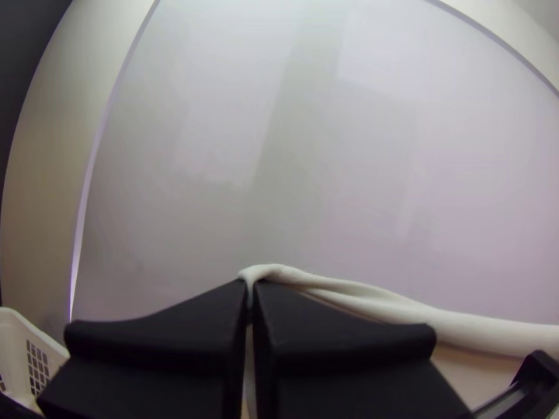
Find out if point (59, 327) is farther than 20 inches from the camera Yes.
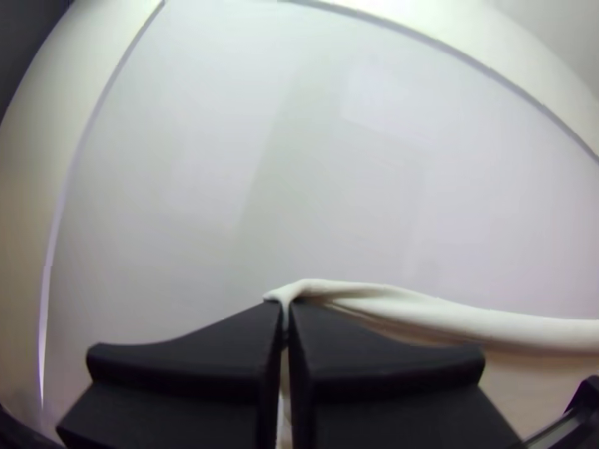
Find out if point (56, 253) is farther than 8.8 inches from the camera Yes.
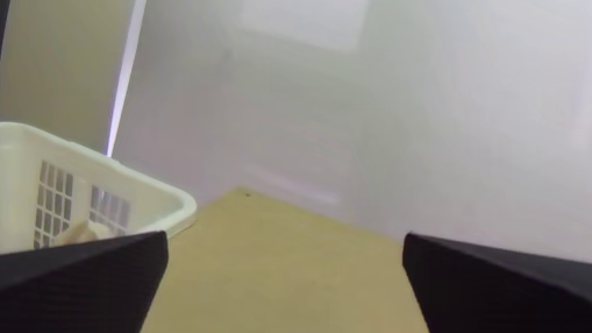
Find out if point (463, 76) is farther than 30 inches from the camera No.
